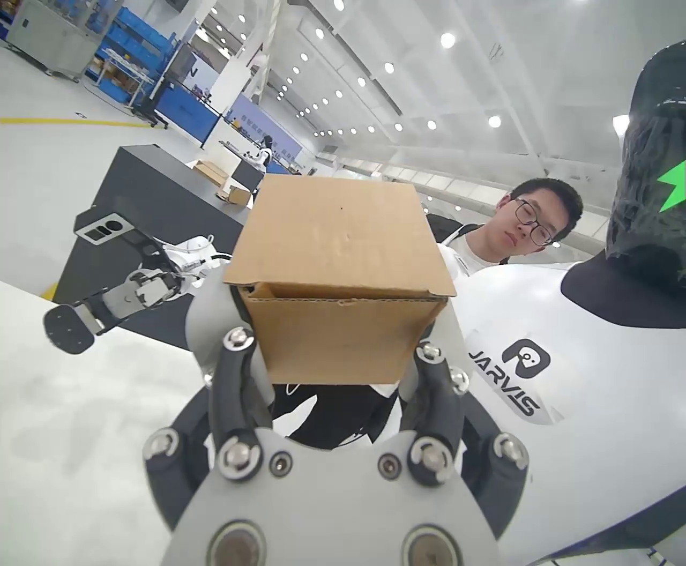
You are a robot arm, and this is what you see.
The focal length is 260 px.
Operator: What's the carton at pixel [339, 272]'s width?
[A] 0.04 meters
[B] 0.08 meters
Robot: B
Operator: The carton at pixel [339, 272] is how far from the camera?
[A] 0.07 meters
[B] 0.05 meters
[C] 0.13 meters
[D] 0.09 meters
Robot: D
